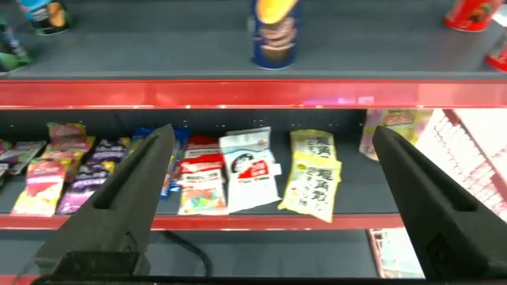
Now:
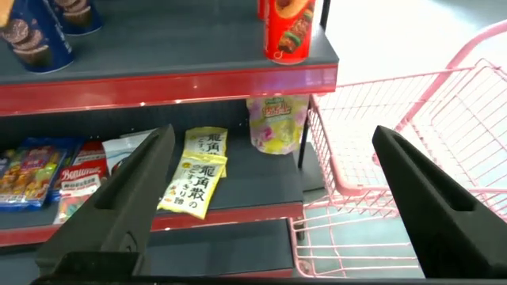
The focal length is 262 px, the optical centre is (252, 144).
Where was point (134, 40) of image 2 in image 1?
[339, 42]
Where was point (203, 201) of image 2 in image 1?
[327, 204]
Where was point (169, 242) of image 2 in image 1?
[250, 241]
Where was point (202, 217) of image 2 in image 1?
[329, 220]
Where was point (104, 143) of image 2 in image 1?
[221, 138]
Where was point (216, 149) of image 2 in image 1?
[327, 152]
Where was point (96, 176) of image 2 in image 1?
[218, 170]
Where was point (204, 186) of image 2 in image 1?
[325, 189]
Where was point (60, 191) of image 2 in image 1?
[179, 183]
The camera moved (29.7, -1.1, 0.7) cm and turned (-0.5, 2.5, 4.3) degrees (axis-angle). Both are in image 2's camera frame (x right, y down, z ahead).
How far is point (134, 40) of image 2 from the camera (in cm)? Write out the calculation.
Match in image 1: (339, 42)
Lens distortion: small
Without the rotation = (339, 42) rotated by (0.5, -2.5, -4.3) degrees = (319, 35)
Shift in x = 319 − 134 = 185 px
Pixels from centre = 319 − 252 = 67 px
Depth = (focal length × move right − pixels from centre × move ahead) ÷ shift = (262 × 29.7 − 67 × 0.7) ÷ 185 = (7781.4 − 46.9) ÷ 185 = 7734.5 ÷ 185 = 41.8 cm
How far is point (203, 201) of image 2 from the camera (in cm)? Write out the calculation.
Match in image 1: (327, 204)
Lens distortion: small
Without the rotation = (327, 204) rotated by (0.5, -2.5, -4.3) degrees = (319, 196)
Shift in x = 319 − 203 = 116 px
Pixels from centre = 319 − 252 = 67 px
Depth = (focal length × move right − pixels from centre × move ahead) ÷ shift = (262 × 29.7 − 67 × 0.7) ÷ 116 = (7781.4 − 46.9) ÷ 116 = 7734.5 ÷ 116 = 66.7 cm
